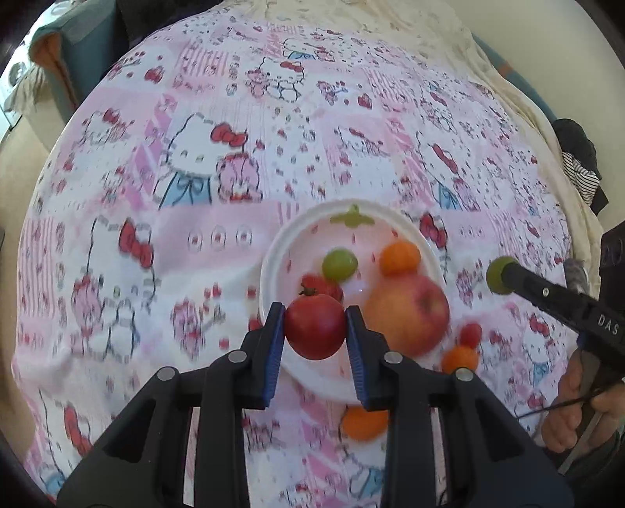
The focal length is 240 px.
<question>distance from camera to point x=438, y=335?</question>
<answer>About 17.3 cm</answer>
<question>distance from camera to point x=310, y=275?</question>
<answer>About 21.8 cm</answer>
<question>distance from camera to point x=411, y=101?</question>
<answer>About 36.4 cm</answer>
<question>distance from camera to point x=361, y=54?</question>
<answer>About 40.5 cm</answer>
